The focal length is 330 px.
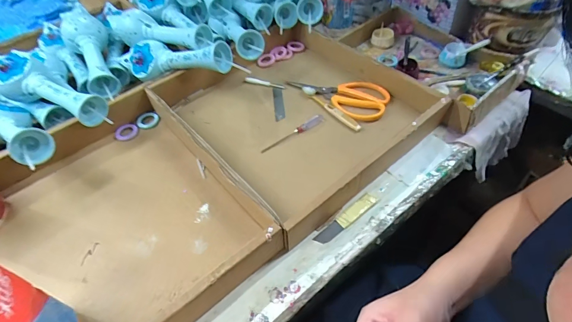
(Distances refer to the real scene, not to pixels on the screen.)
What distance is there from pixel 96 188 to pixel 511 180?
90.9 centimetres

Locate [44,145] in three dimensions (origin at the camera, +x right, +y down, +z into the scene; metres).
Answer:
(-0.335, -0.021, 0.463)

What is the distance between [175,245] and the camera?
1.441 ft

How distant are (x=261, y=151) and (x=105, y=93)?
30.1 cm

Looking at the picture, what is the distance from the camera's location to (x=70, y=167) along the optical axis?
1.728 ft

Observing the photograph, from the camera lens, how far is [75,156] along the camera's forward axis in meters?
0.545

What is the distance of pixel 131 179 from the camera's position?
503 mm

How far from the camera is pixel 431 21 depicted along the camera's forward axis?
677 mm

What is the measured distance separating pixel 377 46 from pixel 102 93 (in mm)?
540

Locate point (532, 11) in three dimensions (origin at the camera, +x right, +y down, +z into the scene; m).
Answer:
(0.413, -0.250, 0.559)

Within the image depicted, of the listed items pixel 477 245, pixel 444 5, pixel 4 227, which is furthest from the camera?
pixel 444 5

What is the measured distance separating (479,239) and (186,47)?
0.551 metres

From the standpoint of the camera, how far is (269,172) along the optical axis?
502 mm

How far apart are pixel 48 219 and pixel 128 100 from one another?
22.3 cm

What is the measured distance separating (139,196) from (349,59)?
44.4 cm

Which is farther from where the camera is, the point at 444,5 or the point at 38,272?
the point at 444,5

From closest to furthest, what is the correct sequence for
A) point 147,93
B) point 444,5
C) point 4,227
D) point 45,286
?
point 45,286 → point 4,227 → point 147,93 → point 444,5

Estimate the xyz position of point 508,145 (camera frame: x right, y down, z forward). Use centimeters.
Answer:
(43.7, -3.0, 65.6)

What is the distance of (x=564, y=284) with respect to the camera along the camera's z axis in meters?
0.083

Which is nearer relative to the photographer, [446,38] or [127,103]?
[127,103]

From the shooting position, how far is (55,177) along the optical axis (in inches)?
20.30

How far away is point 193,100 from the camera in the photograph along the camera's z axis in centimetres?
62.8

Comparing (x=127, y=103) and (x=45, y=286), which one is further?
(x=127, y=103)
